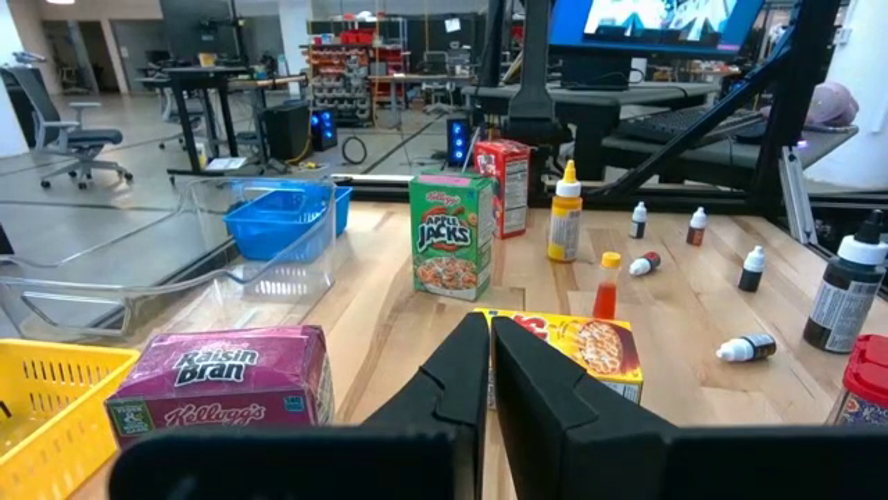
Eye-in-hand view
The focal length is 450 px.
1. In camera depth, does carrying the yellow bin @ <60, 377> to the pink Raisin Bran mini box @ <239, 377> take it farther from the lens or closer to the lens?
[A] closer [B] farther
A
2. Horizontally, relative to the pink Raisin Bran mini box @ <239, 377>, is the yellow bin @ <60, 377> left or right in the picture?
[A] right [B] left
B
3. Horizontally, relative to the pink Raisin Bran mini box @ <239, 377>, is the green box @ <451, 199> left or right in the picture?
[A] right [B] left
A
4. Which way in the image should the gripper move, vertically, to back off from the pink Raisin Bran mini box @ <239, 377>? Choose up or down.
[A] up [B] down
A
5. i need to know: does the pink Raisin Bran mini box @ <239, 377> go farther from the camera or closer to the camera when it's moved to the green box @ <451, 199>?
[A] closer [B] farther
B
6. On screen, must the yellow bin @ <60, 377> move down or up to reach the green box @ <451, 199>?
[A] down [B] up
B
